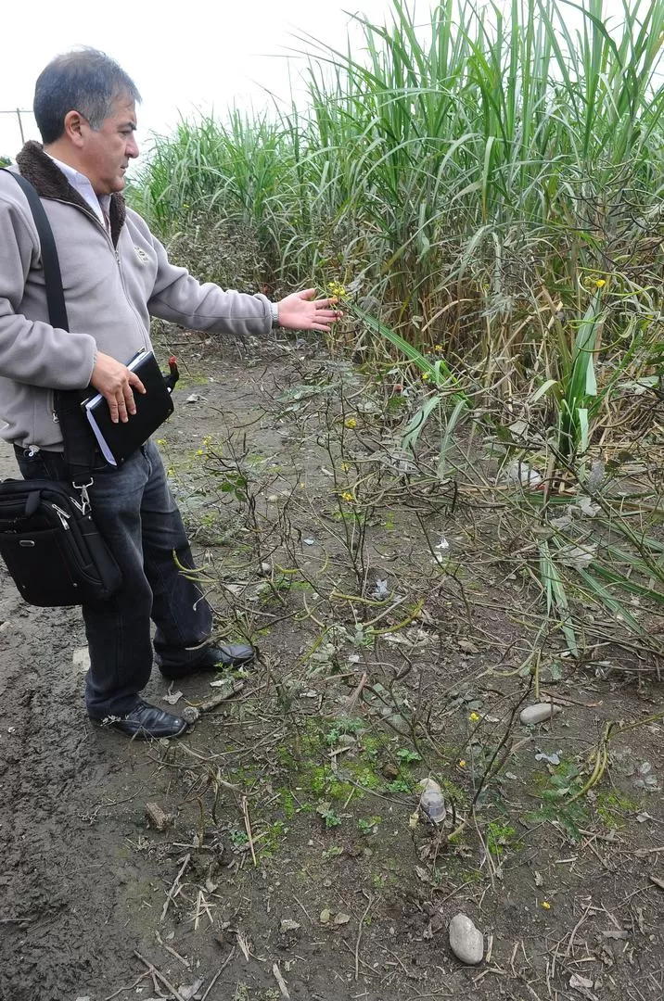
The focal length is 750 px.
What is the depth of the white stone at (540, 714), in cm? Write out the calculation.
Edges: (520, 721), (560, 707)
Actual size ≈ 11.7 cm
Size in pixels = √((560 - 520)² + (721 - 707)²) = 42 px
Distance from the camera = focal length · actual size / size in pixels = 750 · 11.7 / 42 = 208.9 cm
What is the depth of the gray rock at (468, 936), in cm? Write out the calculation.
Edges: (464, 914), (468, 965)
Actual size ≈ 10.7 cm
Size in pixels = √((468 - 464)² + (965 - 914)²) = 51 px
Distance from the camera = focal length · actual size / size in pixels = 750 · 10.7 / 51 = 157.4 cm
